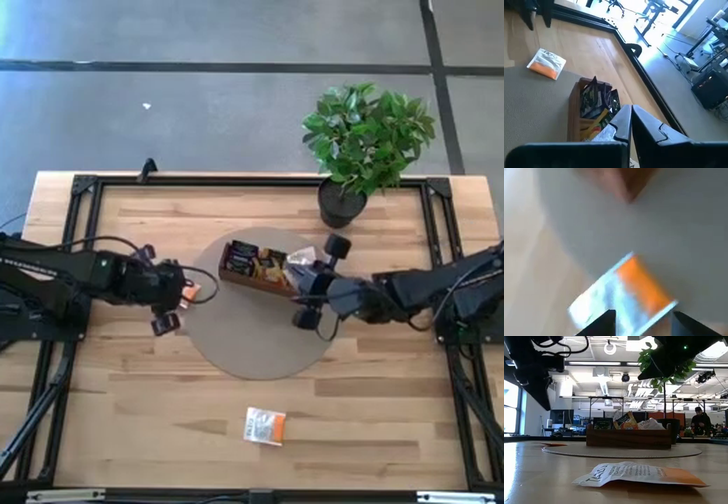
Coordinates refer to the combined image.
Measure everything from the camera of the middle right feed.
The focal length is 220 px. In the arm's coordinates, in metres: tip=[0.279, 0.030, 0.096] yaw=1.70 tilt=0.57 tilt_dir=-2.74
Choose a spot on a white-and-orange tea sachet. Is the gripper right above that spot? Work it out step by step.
White-and-orange tea sachet: pixel (625, 301)
Spot straight below the gripper: (656, 325)
Error right in the image ≈ -0.028 m
Error up in the image ≈ 0.021 m
Image right, in the arm's axes = (cos(yaw), sin(yaw)) = (cos(1.70), sin(1.70)) = (-0.129, 0.992)
Image up, in the arm's axes = (-sin(yaw), cos(yaw)) = (-0.992, -0.129)
Move = error right × image right + error up × image up = -0.028 × (-0.129, 0.992) + 0.021 × (-0.992, -0.129) = (-0.017, -0.030) m
Goal = tip + move = (0.279, 0.030) + (-0.017, -0.030) = (0.262, 0.000) m
Distance to move = √((-0.017)² + (-0.030)²) = 0.034 m
Lined up (within 0.02 m)? 0.034 ≥ 0.02, so no
